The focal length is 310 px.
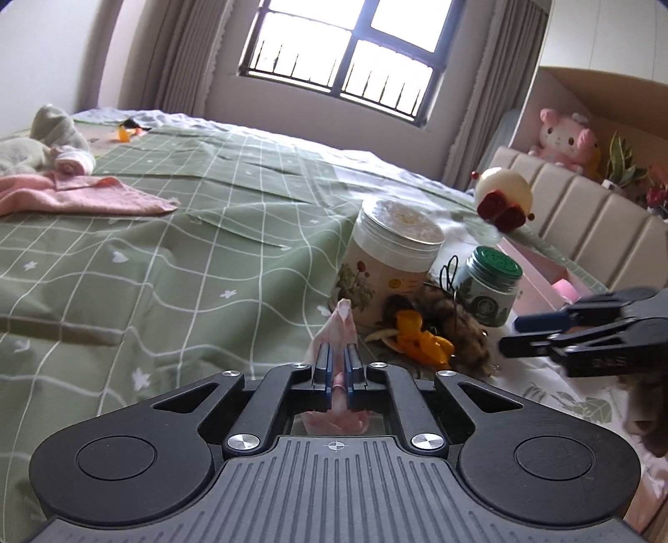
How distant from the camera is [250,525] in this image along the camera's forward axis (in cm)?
3.7

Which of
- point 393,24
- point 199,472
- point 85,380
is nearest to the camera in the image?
point 199,472

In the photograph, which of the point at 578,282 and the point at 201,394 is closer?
the point at 201,394

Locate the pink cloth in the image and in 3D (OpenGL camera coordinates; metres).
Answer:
(340, 323), at (0.002, -0.022, -0.145)

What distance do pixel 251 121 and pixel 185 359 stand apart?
208.7 cm

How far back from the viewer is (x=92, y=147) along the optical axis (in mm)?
461

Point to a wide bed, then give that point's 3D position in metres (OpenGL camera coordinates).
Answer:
(166, 251), at (-0.150, 0.022, -0.247)

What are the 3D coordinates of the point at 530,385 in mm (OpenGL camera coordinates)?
(202, -114, -265)

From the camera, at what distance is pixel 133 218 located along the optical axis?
0.29 m

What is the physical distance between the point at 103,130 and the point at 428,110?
82.71 inches

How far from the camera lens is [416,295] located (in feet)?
0.88

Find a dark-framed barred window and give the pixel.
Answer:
(338, 63)

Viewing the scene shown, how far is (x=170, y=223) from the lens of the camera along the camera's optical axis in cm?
26.7

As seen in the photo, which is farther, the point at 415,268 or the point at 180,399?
the point at 415,268

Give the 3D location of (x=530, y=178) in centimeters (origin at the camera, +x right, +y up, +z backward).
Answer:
(83.7, 41.9, -111.6)

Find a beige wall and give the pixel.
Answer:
[50,54]

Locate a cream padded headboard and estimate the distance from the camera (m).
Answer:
(585, 222), 0.821 m

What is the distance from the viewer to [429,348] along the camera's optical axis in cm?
23.1

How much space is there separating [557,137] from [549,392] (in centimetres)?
151.0

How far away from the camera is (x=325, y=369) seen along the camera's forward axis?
0.363 feet

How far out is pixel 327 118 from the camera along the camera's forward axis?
195.5cm

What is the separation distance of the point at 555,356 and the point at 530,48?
2692 millimetres
